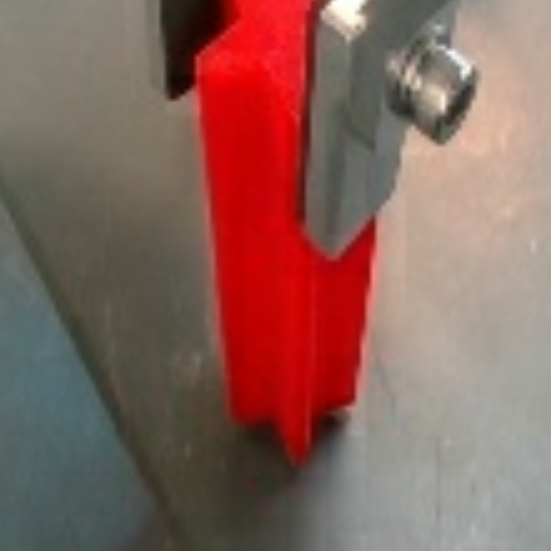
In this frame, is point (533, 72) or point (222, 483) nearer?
point (222, 483)

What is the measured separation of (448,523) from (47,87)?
17.6 centimetres

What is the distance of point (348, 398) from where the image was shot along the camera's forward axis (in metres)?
0.21

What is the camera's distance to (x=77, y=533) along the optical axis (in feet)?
0.58

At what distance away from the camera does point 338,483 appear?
215 mm

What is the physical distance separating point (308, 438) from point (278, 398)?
0.044 feet

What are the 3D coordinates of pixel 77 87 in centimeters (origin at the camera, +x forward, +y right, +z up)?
(27.8, -7.1, 5.1)

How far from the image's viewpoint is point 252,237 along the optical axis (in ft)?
0.54

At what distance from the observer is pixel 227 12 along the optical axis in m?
0.15

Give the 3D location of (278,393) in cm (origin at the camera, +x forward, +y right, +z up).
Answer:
(20.0, 0.0, -2.3)

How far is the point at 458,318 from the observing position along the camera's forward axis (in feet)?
0.77

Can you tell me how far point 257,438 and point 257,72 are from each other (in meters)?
0.10

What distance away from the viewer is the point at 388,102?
0.386 ft

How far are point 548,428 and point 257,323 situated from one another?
0.297 ft

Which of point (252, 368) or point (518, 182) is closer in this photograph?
point (252, 368)

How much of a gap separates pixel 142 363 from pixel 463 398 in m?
0.09

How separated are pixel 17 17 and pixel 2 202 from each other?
0.258ft

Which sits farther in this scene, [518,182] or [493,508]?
[518,182]

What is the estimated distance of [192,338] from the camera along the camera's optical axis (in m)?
0.23

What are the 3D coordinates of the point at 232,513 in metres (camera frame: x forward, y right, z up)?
(0.211, -0.012, -0.048)

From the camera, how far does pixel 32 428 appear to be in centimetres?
18.9
